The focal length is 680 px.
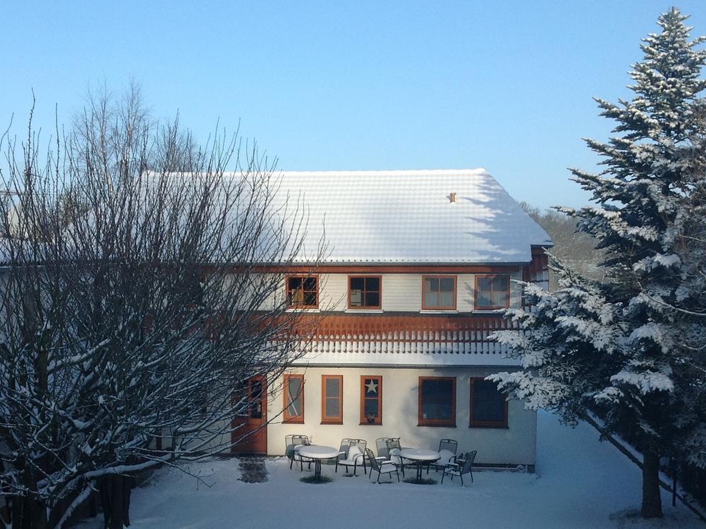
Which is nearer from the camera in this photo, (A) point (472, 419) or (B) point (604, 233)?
(B) point (604, 233)

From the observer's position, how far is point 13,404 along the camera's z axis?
8.66m

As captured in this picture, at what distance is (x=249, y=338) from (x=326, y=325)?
893cm

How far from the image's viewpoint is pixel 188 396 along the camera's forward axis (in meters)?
9.84

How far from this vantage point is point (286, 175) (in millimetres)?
25491

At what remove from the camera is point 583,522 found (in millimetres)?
15003

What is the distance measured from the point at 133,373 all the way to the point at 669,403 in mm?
10547

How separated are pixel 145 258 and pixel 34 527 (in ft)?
13.4

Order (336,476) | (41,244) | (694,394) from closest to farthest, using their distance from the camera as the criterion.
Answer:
(41,244), (694,394), (336,476)

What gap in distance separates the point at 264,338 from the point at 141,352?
237cm

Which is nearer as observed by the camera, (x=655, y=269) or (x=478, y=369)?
(x=655, y=269)

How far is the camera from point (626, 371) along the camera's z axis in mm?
13762

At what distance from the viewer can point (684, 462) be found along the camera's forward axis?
51.1 feet

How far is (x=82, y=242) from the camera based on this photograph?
9.34 metres

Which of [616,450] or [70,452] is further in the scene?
[616,450]

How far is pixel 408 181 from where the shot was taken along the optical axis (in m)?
25.1

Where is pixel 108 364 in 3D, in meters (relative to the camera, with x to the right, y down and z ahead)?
(-3.32, 1.36, 9.22)

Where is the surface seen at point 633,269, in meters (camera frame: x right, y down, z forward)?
(5.92, 0.10, 14.35)

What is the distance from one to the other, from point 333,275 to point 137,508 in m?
8.70

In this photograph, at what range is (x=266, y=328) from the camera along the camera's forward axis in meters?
11.4

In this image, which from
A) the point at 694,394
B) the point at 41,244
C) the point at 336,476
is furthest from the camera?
the point at 336,476

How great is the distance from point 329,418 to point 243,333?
10036 millimetres

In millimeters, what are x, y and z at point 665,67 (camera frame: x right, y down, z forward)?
(6907, -4364, 15056)
